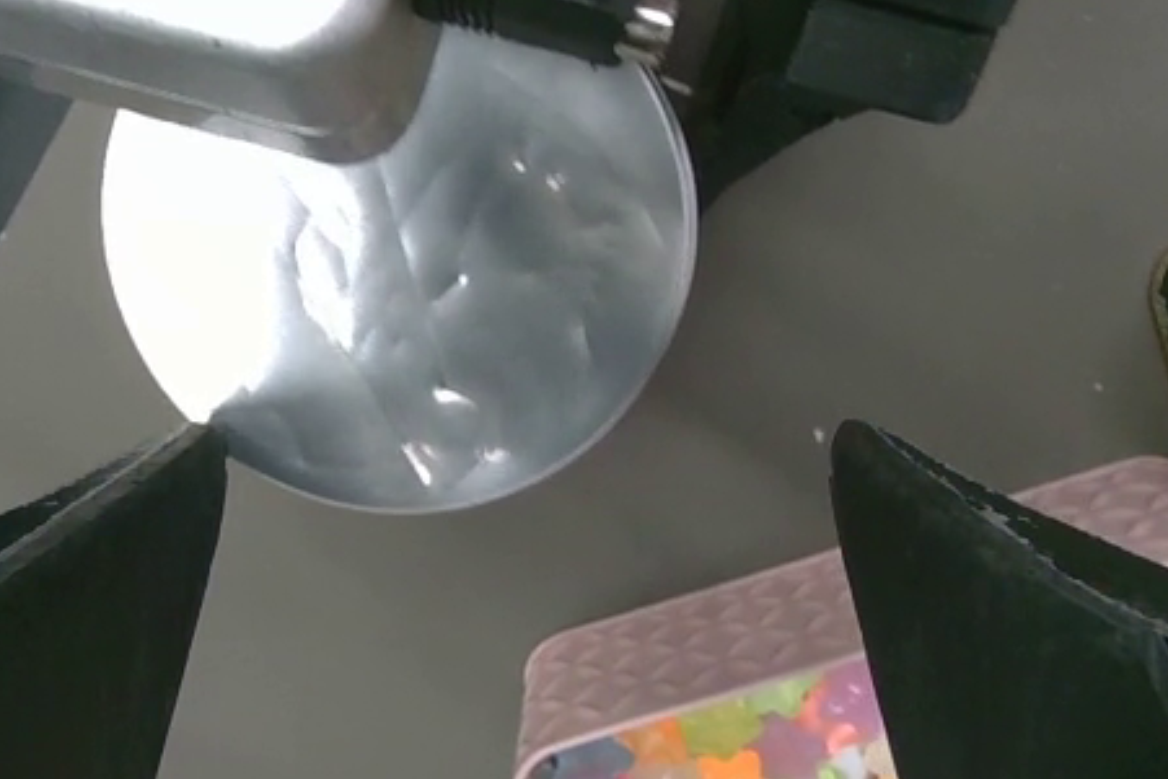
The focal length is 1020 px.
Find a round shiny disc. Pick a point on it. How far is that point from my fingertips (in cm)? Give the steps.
Where the fingertips would meet: at (526, 454), depth ≈ 14.9 cm
Round shiny disc: at (410, 327), depth ≈ 14.9 cm
Forward = object depth − fingertip depth = 14.9 − 14.9 = 0.0 cm
Right of the fingertips ≈ -1.7 cm
Down from the fingertips ≈ -1.9 cm
Distance = √(forward² + right² + down²) = √(0.0² + (-1.7)² + (-1.9)²) = 2.5 cm
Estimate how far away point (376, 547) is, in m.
0.257
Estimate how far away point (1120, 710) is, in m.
0.076
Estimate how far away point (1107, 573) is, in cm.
9.3
